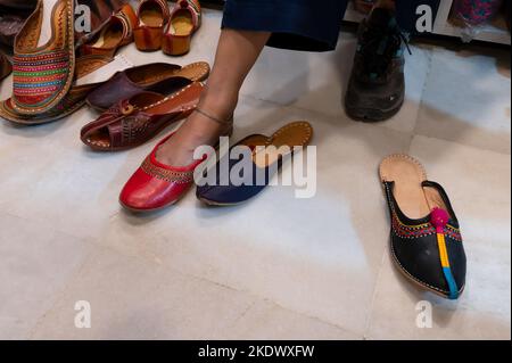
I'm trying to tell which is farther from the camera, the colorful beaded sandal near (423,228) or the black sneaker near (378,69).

The black sneaker is further away.

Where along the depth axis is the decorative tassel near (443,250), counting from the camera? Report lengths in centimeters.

Maybe 96.6 cm.

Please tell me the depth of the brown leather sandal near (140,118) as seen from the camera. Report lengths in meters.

1.149 m.

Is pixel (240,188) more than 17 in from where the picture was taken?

yes

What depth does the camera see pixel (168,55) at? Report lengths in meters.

Estimated at 1.393 m.

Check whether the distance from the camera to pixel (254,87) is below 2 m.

yes

